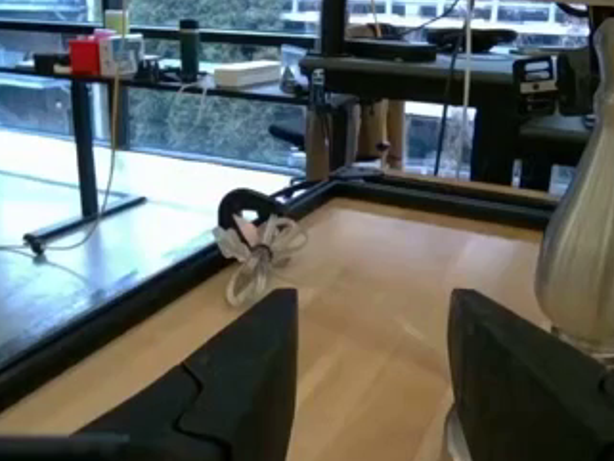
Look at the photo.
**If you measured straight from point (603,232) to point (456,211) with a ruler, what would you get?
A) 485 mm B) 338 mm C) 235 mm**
A

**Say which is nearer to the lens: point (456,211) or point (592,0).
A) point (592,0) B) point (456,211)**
A

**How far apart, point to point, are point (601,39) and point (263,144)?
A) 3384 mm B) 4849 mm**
A

